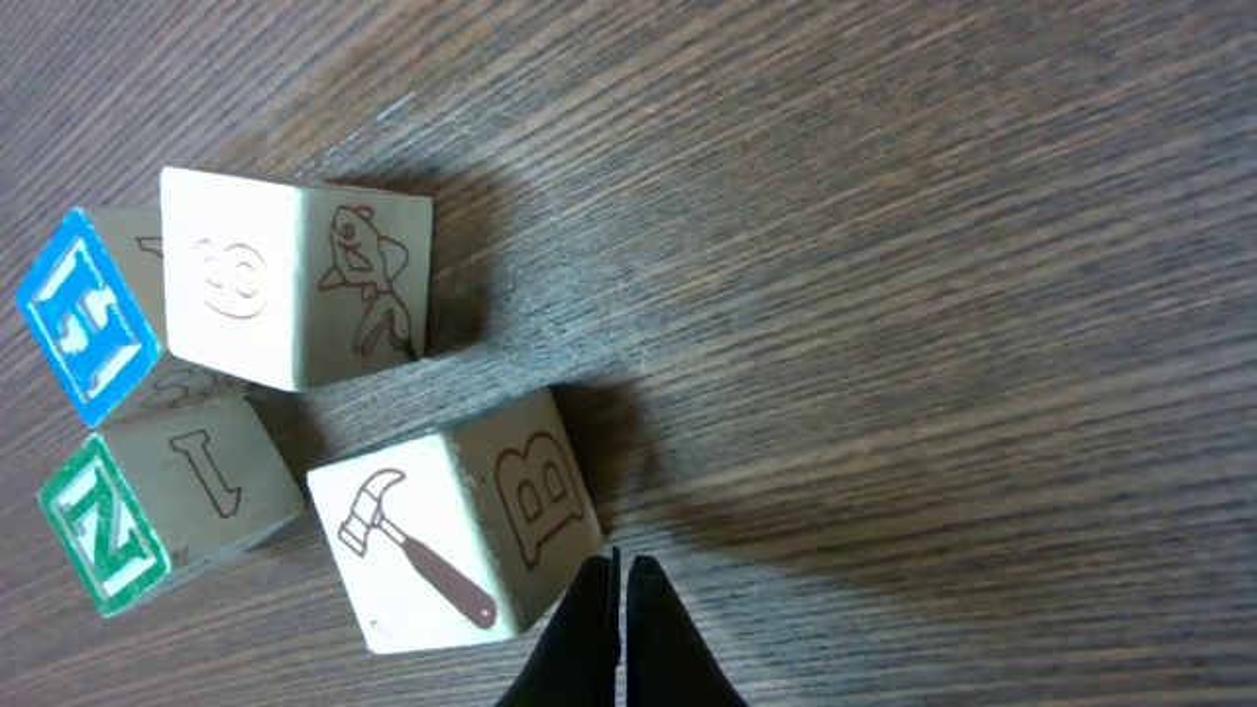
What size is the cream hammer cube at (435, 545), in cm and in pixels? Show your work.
True size ~ 3.9 cm
Edge pixels: (343, 578), (585, 492)
Apparent size = sqrt((585 - 343)**2 + (578 - 492)**2) = 257 px
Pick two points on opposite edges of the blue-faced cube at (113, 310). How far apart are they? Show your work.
True size ~ 3.6 cm
Edge pixels: (66, 217), (163, 408)
Apparent size = sqrt((163 - 66)**2 + (408 - 217)**2) = 214 px
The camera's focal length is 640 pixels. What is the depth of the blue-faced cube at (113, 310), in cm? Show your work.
Depth = focal length * true size / apparent size = 640 * 3.6 / 214 = 10.8 cm
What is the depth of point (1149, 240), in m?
0.076
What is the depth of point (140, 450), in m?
0.119
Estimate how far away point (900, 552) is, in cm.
9.3
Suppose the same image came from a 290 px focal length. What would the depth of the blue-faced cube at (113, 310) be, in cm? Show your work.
Depth = focal length * true size / apparent size = 290 * 3.6 / 214 = 4.9 cm
